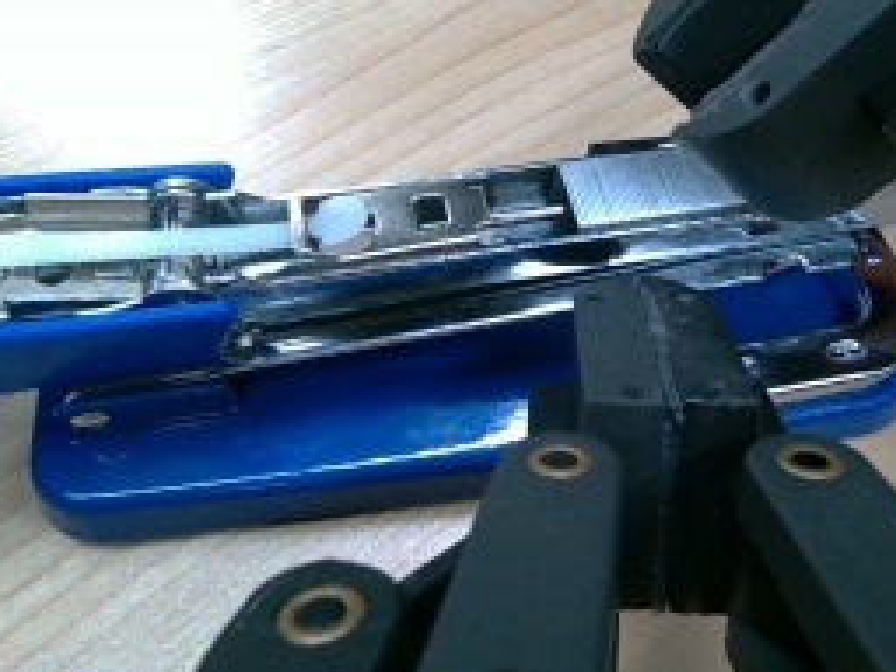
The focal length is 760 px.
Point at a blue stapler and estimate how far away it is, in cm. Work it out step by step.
Location: (285, 351)
Opposite edges: (376, 186), (392, 504)
Size in pixels = sqrt((392 - 376)**2 + (504 - 186)**2) = 318 px
Physical size ~ 4.4 cm
Depth = focal length * physical size / size in pixels = 760 * 4.4 / 318 = 10.5 cm
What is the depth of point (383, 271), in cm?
9.7
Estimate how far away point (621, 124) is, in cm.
16.3
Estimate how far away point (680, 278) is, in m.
0.10
